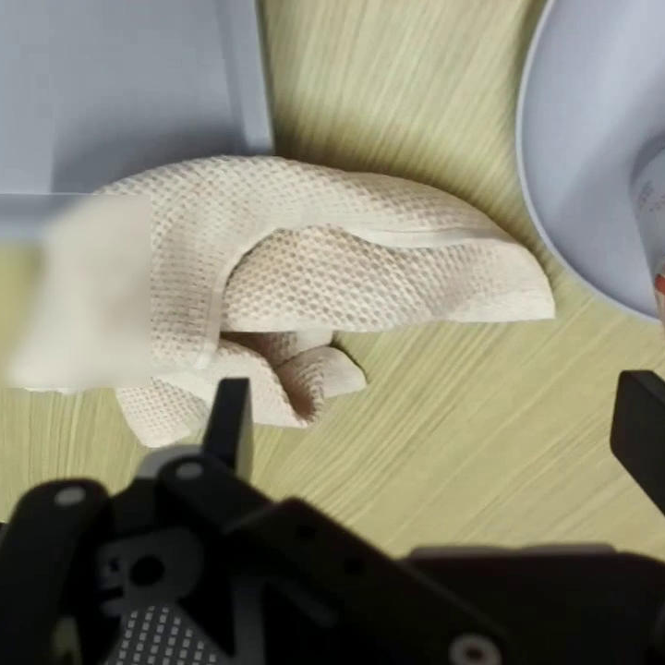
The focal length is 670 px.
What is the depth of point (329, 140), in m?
0.307
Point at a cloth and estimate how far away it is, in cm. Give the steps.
Position in the image: (306, 250)
Edge pixels: (29, 322), (532, 256)
Apparent size = √((532 - 29)² + (322 - 256)²) = 507 px
Real size ≈ 24.5 cm
Depth = focal length · real size / apparent size = 670 · 24.5 / 507 = 32.4 cm
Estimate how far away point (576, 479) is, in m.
0.476
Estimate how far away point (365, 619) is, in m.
0.074
